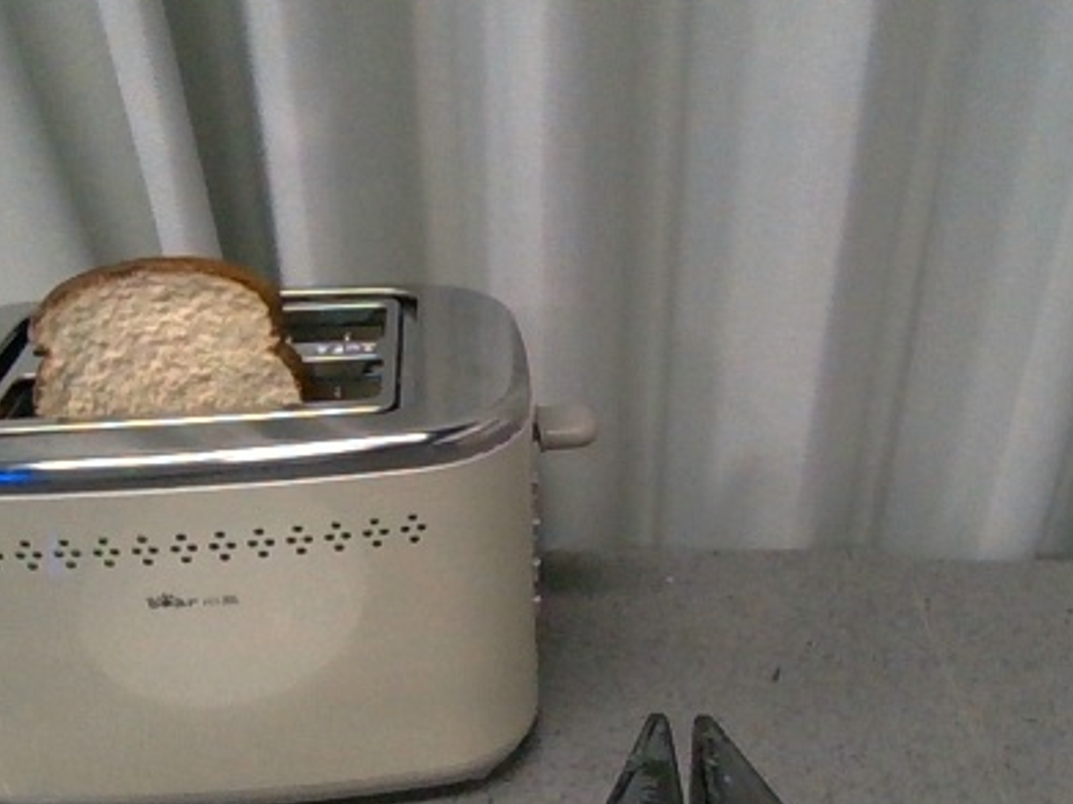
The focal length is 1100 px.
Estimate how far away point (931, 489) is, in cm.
65.1
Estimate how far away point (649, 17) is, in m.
0.532
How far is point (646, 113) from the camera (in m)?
0.558
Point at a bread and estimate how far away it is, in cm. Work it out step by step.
Pixel: (155, 336)
Opposite edges: (34, 341), (284, 334)
Apparent size = √((284 − 34)² + (341 − 334)²) = 250 px
Real size ≈ 9.1 cm
Depth = focal length × real size / apparent size = 1100 × 9.1 / 250 = 40.0 cm
